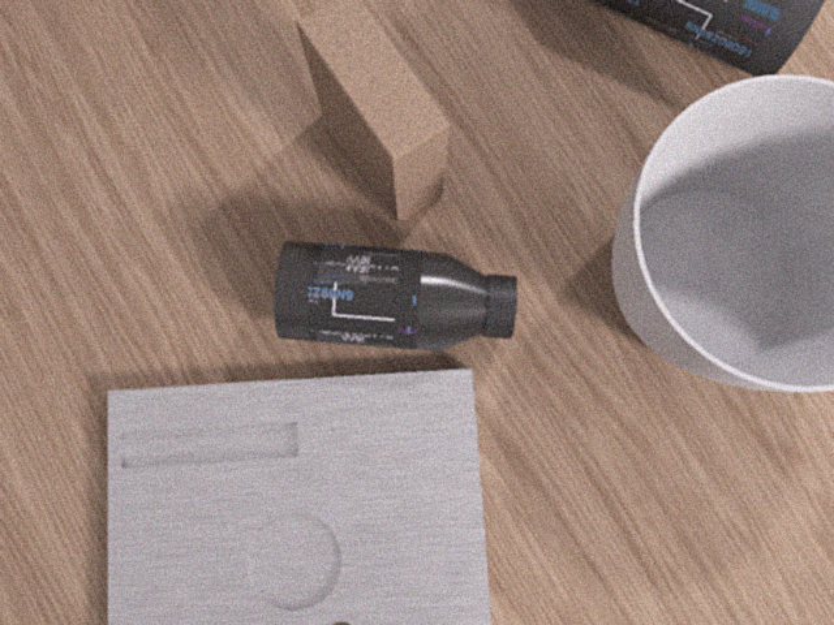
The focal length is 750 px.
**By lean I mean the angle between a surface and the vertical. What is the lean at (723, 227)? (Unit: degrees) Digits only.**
90

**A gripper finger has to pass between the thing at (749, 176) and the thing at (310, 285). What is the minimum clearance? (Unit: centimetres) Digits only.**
4.3

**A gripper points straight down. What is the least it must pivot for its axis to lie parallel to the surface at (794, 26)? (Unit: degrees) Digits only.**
54

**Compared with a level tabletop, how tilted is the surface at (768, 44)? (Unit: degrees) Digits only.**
61

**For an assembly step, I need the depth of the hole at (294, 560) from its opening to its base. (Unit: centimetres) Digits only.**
0.3

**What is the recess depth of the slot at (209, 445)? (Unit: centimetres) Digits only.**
0.5

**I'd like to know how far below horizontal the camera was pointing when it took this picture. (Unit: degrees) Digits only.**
81

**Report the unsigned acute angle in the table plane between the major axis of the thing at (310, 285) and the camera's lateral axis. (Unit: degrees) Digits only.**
5

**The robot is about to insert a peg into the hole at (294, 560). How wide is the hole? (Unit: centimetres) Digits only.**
4.4

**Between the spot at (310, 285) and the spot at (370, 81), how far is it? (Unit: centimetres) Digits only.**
9.1

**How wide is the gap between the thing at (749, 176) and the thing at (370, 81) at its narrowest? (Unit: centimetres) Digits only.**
7.7

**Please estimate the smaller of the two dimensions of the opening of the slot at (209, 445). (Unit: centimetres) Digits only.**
1.6

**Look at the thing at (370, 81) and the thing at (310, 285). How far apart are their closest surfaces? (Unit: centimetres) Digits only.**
1.9

